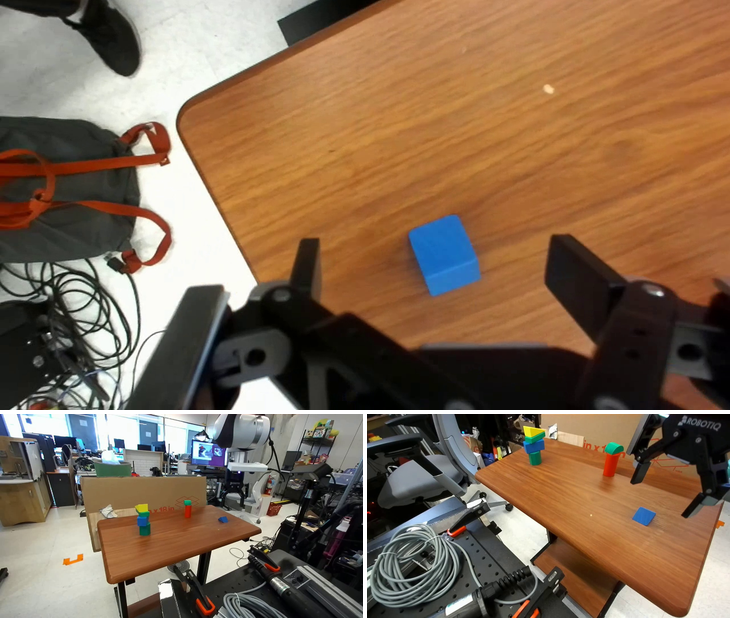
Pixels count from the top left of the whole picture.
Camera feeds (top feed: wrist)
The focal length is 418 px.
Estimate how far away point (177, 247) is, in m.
1.02
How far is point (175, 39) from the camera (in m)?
0.94
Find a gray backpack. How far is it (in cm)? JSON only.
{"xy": [88, 186], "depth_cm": 90.2}
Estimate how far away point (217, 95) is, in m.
0.22
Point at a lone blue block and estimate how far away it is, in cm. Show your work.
Pixel: (444, 251)
Endpoints: (432, 222), (457, 288)
Apparent size = √((457 - 432)² + (288 - 222)²) = 71 px
Real size ≈ 3.7 cm
Depth = focal length × real size / apparent size = 418 × 3.7 / 71 = 21.8 cm
